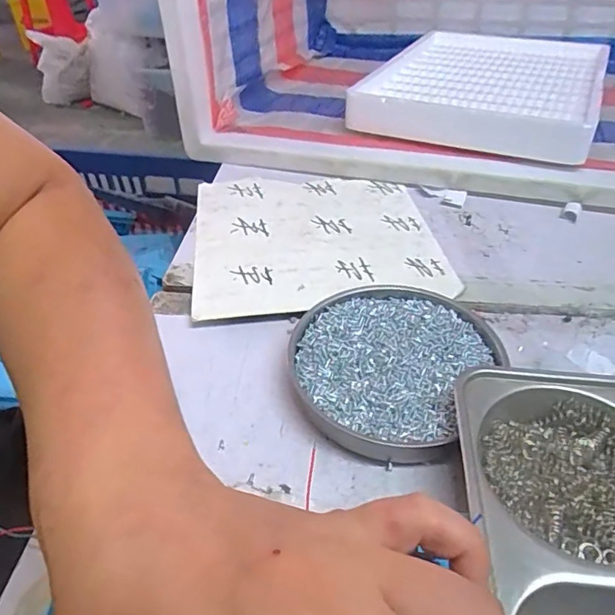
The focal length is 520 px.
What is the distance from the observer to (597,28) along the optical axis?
74.7cm

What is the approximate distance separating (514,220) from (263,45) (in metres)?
0.42

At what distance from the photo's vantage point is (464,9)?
765mm

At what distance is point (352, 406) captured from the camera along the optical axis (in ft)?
1.03

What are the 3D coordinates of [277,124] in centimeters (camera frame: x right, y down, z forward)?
(-3.5, -21.5, 61.8)

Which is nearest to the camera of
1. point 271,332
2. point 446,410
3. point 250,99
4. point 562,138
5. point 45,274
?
point 45,274

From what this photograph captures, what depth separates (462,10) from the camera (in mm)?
767

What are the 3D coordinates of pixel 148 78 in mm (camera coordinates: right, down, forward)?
(-623, -897, 2075)

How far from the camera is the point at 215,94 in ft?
1.91

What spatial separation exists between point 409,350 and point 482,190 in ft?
0.82

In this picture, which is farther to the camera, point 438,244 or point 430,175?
point 430,175

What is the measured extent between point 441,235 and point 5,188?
34.0cm

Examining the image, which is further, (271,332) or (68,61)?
(68,61)

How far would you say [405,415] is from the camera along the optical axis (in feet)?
1.01

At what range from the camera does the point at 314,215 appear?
0.50 m

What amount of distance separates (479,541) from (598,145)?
516mm

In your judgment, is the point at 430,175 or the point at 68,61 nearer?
the point at 430,175

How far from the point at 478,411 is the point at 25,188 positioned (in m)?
0.27

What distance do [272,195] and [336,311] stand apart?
20.3 centimetres

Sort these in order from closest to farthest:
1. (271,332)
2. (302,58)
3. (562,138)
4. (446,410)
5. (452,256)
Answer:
(446,410), (271,332), (452,256), (562,138), (302,58)

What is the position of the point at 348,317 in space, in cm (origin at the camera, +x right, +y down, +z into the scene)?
(2.9, 0.7, 36.7)

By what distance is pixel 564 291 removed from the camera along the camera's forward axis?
0.41 m

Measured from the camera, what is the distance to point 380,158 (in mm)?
542
